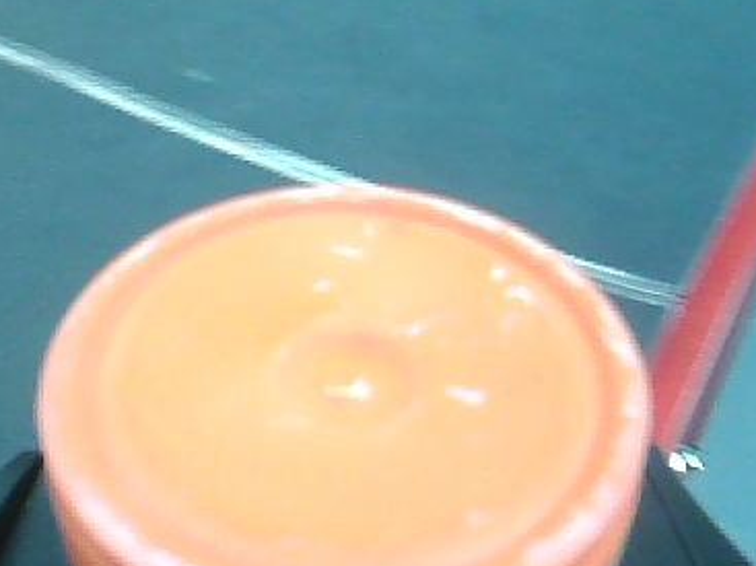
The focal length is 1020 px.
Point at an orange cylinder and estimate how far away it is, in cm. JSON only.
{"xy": [340, 392], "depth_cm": 8.8}
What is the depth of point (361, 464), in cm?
8.2
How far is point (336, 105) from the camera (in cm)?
81.8
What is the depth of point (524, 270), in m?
0.10
